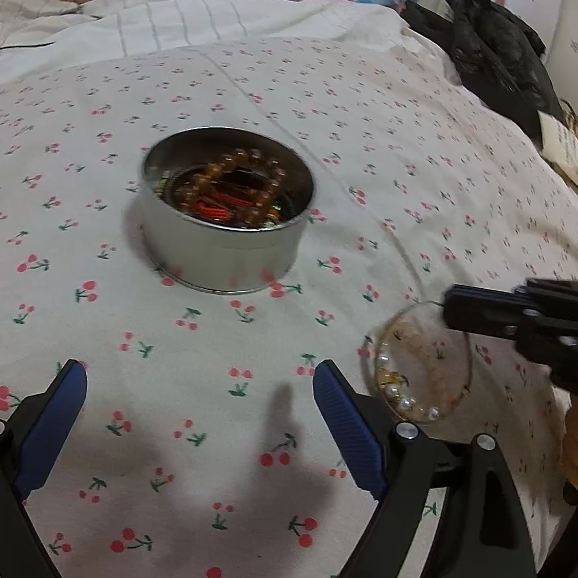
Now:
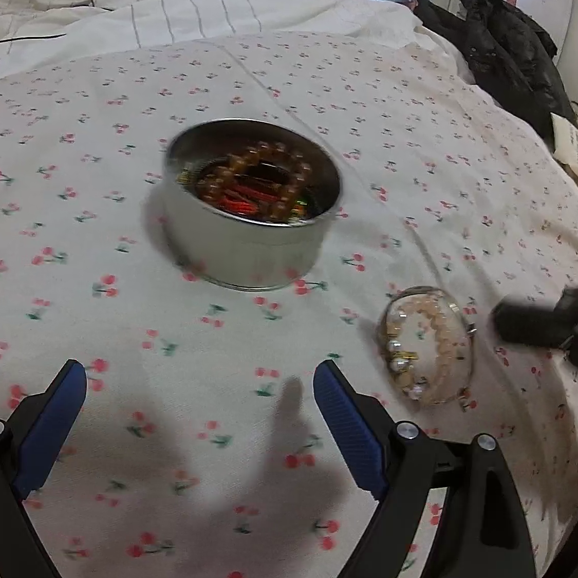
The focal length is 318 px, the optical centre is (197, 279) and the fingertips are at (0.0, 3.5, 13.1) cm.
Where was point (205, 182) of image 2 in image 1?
[182, 190]
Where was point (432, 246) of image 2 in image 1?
[411, 247]
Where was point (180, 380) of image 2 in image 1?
[157, 380]
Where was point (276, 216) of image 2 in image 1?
[250, 221]
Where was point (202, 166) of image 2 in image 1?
[179, 174]
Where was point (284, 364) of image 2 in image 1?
[259, 365]
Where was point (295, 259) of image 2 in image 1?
[270, 263]
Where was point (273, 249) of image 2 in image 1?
[247, 254]
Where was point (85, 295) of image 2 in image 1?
[68, 300]
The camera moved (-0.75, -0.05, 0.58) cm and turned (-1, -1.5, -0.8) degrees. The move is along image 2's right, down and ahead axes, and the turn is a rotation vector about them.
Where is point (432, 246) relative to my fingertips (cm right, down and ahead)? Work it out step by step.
In image 1: (411, 247)
Lens distortion: too large to triangulate
Estimated depth ~ 17.5 cm
Right of the camera ~ 16.3 cm
Down from the camera ~ -2.3 cm
From the fingertips = (right, down, depth) - fingertips = (16.3, -2.3, 17.5) - (0.0, 3.5, 13.1) = (16.3, -5.8, 4.4) cm
Is that point where the fingertips would close? no
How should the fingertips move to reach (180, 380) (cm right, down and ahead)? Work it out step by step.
In image 1: (157, 380)
Lens distortion: small
With the camera's turn undone = (157, 380) rotated by (1, 1.5, 0.8) degrees = (164, 373)
Parallax in x = 164 - 180 = -16 px
Pixels from centre = 164 - 197 = -33 px
Depth = (focal length * move right - pixels from centre * move ahead) / parallax = (318 * (-0.75) - (-33) * 0.58) / (-16) = (-238.5 - (-19.14)) / (-16) = -219.36 / (-16) = 13.7 cm
Right of the camera ~ -0.8 cm
Down from the camera ~ 4.5 cm
From the fingertips = (right, down, depth) - fingertips = (-0.8, 4.5, 13.7) - (0.0, 3.5, 13.1) = (-0.8, 1.0, 0.6) cm
Is that point where the fingertips would close? maybe
